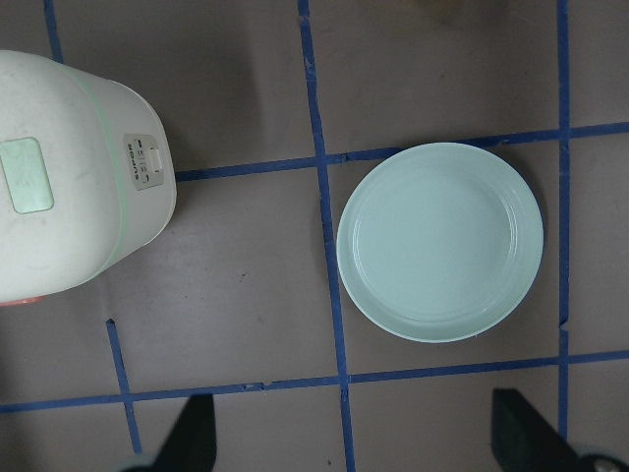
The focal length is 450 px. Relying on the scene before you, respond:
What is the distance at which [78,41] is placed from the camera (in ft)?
1.448

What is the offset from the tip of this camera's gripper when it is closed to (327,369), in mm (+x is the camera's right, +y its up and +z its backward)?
(-3, -91, -345)

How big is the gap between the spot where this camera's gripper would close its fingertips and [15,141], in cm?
25.7

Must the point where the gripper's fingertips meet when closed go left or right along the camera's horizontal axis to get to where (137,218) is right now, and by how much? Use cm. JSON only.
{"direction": "left", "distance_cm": 15.0}

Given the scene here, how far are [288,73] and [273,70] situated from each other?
1.5 cm

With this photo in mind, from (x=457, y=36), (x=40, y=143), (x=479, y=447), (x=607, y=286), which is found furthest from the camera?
(x=479, y=447)

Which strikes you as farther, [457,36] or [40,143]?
[457,36]

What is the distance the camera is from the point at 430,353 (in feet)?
1.630

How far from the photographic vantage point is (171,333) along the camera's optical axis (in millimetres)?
500

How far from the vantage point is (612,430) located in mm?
509

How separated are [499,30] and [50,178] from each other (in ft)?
1.312

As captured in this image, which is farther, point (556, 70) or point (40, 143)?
point (556, 70)

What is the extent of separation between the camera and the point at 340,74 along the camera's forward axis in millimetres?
440

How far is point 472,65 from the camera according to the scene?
0.435m

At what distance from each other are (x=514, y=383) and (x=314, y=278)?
251 mm

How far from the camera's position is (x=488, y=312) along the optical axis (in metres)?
0.470

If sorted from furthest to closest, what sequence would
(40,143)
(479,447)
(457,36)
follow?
(479,447), (457,36), (40,143)

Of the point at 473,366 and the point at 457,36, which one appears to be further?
the point at 473,366

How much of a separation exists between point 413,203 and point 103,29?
0.346 m

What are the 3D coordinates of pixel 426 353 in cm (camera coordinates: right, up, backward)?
(11.5, -13.2, -49.7)

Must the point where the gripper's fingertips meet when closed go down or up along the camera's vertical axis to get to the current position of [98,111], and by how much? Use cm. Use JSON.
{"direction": "up", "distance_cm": 14.2}

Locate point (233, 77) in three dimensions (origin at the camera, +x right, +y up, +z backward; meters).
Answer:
(-0.085, 0.152, -0.444)

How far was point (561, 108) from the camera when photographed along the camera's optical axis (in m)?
0.441

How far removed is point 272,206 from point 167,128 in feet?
0.429

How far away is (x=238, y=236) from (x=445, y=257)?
0.708 feet

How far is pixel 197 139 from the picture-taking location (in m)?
0.457

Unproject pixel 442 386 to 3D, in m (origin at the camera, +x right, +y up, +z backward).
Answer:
(0.136, -0.171, -0.505)
